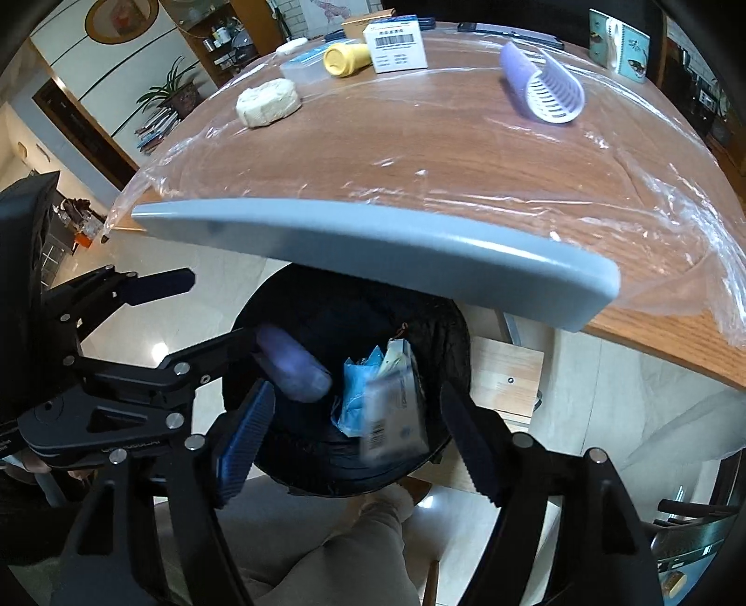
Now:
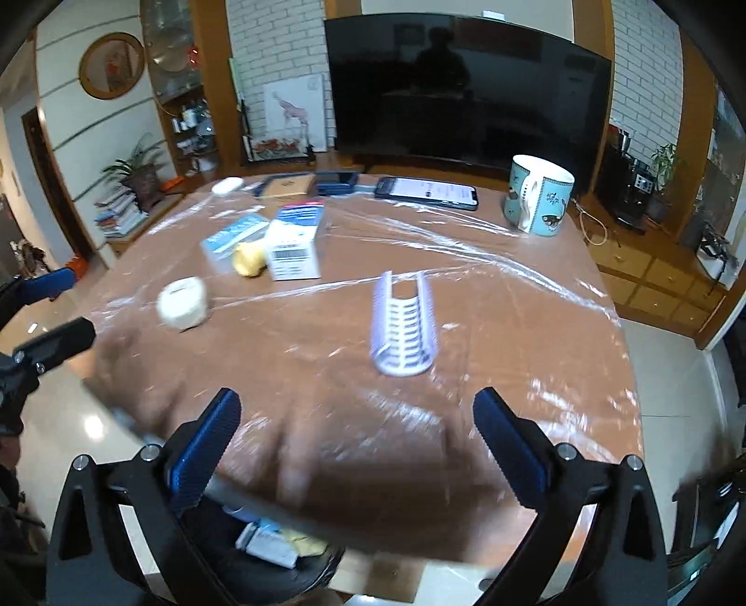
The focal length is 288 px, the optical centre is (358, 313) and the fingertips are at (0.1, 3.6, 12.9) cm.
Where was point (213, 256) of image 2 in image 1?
[296, 70]
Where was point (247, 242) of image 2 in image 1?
[340, 45]
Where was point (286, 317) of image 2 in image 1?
[399, 89]
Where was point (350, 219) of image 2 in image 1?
[441, 41]
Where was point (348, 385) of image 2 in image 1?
[494, 126]
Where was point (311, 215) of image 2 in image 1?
[407, 20]
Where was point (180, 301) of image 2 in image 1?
[266, 93]
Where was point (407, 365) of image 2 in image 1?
[555, 115]
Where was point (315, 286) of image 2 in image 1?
[425, 71]
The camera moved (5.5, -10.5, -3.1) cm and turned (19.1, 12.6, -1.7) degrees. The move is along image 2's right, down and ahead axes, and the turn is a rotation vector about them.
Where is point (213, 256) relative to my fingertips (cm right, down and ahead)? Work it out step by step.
Match in image 1: (296, 70)
Lens distortion: too large to triangulate
Estimated depth: about 28.0 cm
Right of the camera: about -15.8 cm
Down from the camera: about -6.3 cm
From the fingertips = (right, down, depth) - fingertips = (-15.8, -6.3, 28.0) - (0.1, 3.6, 12.9) = (-15.9, -9.9, 15.1) cm
Would the fingertips close on that exact spot? no
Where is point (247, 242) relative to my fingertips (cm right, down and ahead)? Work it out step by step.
Match in image 1: (340, 45)
Lens distortion: too large to triangulate
Estimated depth: about 26.8 cm
Right of the camera: about -11.2 cm
Down from the camera: about -7.1 cm
From the fingertips = (right, down, depth) - fingertips = (-11.2, -7.1, 26.8) - (0.1, 3.6, 12.9) = (-11.3, -10.7, 13.9) cm
Would the fingertips close on that exact spot? no
